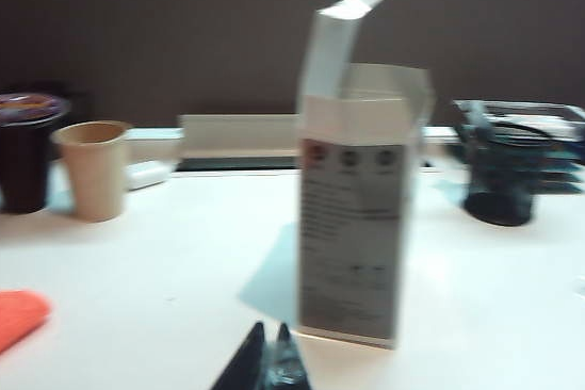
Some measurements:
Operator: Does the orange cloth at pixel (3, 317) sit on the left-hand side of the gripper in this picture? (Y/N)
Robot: Y
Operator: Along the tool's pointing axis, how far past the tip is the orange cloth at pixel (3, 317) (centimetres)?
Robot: ~18.4 centimetres
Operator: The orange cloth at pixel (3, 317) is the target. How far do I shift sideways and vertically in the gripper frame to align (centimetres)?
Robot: 22.3 centimetres to the left, then 20.2 centimetres down
